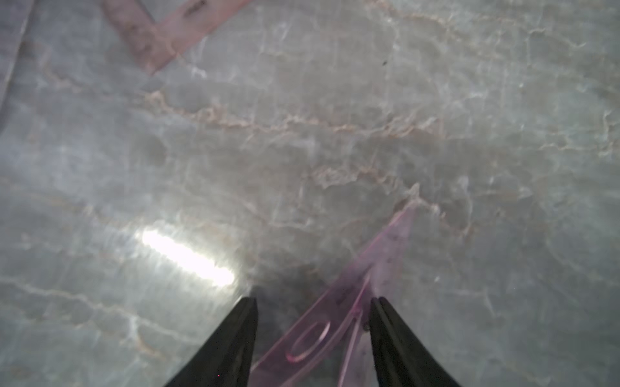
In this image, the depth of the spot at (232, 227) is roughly 10 centimetres.
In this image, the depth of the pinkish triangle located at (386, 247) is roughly 10 centimetres.
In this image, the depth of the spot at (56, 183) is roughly 9 centimetres.
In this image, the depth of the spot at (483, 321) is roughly 11 centimetres.
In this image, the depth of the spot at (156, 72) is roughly 10 centimetres.
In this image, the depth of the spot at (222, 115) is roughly 10 centimetres.
